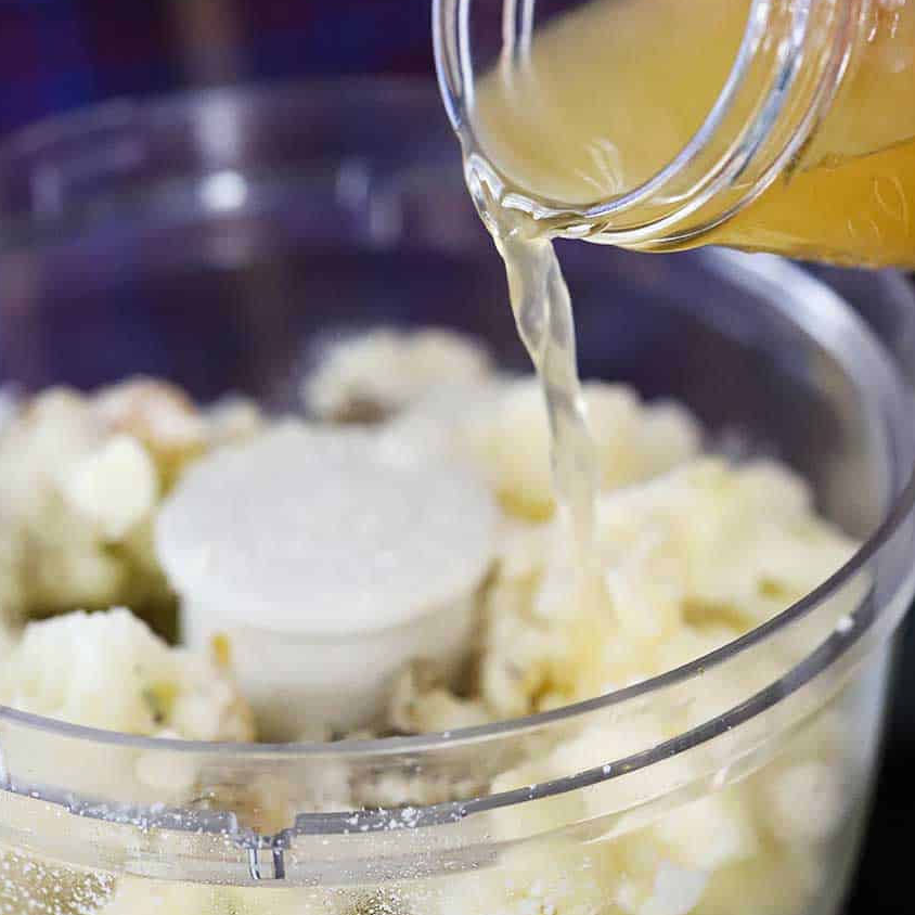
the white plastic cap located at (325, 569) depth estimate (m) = 0.412
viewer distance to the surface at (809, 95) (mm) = 339
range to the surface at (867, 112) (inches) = 13.7
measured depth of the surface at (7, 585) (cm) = 41.8
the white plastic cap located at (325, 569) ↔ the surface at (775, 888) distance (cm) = 8.2
